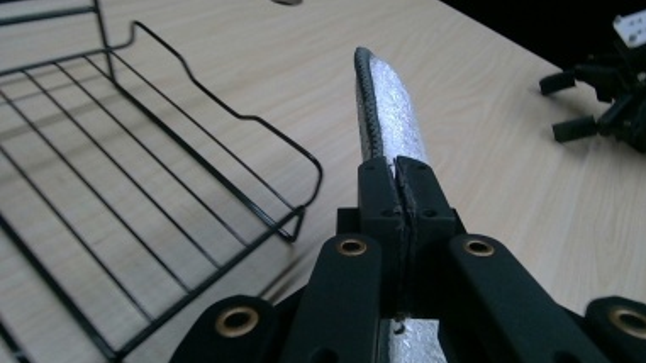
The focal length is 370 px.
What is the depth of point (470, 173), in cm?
33.3
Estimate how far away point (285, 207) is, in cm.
25.5
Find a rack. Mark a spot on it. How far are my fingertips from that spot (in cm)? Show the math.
Where the fingertips would meet: at (390, 187), depth: about 11.4 cm
Rack: at (146, 173), depth: about 24.2 cm
Ahead = object depth - fingertip depth = 24.2 - 11.4 = 12.8 cm
Right of the fingertips: about -15.1 cm
Down from the fingertips: about 0.0 cm
Straight-line distance = sqrt(ahead^2 + right^2 + down^2) = sqrt(12.8^2 + (-15.1)^2 + 0.0^2) = 19.8 cm
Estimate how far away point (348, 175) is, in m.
0.29
